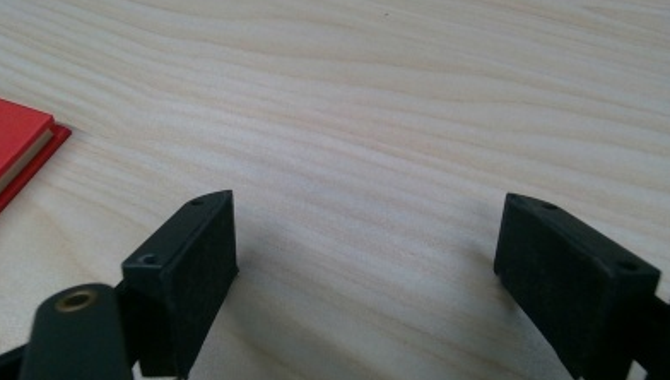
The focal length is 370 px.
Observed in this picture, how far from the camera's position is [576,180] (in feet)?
0.39

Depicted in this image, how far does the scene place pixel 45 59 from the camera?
0.14m

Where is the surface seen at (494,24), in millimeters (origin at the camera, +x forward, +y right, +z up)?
(157, 68, 70)

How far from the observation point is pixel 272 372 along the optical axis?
0.09 metres

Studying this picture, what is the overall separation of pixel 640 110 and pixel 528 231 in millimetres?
97

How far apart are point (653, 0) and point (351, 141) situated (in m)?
0.16

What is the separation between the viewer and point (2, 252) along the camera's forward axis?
0.10m

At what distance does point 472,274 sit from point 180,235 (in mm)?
78

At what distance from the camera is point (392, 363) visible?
0.09 m

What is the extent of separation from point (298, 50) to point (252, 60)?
0.02 metres

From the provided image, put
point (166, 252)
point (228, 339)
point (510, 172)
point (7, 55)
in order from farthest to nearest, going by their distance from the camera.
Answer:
point (7, 55), point (510, 172), point (228, 339), point (166, 252)

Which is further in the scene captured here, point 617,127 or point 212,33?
point 212,33

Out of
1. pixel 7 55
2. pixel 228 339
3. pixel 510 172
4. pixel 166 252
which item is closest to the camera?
pixel 166 252

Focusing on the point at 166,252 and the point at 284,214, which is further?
the point at 284,214

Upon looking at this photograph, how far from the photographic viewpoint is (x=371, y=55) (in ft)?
0.48

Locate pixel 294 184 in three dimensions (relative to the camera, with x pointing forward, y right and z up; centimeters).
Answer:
(11.7, -1.3, 0.2)

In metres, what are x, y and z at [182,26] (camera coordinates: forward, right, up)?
(0.154, -0.065, 0.069)

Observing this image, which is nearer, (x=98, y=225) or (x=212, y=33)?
(x=98, y=225)

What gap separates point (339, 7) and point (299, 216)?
4.00 inches

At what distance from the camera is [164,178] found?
0.386 feet

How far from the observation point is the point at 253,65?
0.14m

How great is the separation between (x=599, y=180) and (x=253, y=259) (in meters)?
0.11

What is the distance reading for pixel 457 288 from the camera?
10.2 cm
